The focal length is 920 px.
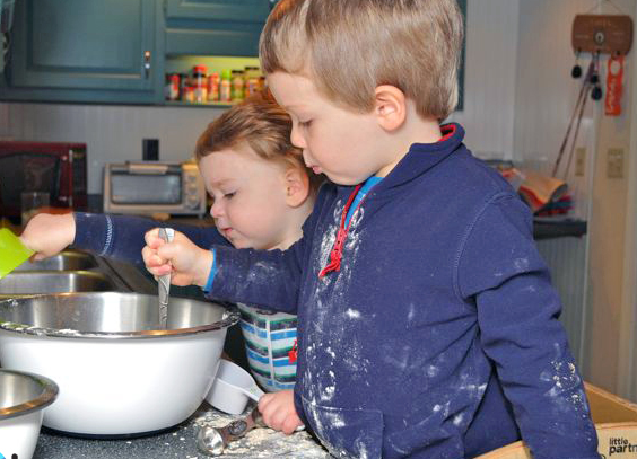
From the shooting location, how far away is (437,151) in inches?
38.7

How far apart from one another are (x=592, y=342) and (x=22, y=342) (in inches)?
129

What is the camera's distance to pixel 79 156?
3678 mm

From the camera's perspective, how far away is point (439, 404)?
0.96 metres

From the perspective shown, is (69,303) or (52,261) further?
(52,261)

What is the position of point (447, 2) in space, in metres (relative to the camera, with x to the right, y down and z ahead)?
(0.13, -0.24, 0.96)

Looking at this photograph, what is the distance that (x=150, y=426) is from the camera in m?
0.89

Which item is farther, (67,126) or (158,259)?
(67,126)

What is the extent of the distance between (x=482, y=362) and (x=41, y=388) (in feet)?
1.49

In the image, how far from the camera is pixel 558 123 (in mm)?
4109

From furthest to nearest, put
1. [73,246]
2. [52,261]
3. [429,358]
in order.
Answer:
[52,261], [73,246], [429,358]

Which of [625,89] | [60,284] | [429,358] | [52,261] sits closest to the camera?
[429,358]

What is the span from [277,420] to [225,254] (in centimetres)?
27

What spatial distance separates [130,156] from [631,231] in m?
2.19

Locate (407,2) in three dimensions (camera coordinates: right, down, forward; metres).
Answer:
(0.09, -0.23, 0.94)

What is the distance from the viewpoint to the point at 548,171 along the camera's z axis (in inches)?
166

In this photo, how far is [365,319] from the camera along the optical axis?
970mm

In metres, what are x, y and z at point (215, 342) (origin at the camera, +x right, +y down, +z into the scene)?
(-0.10, 0.11, 0.91)

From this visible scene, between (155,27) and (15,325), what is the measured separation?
321 centimetres

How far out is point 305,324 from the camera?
105 centimetres

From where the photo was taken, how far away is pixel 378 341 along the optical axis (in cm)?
96

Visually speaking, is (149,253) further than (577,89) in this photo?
No

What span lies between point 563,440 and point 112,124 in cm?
357
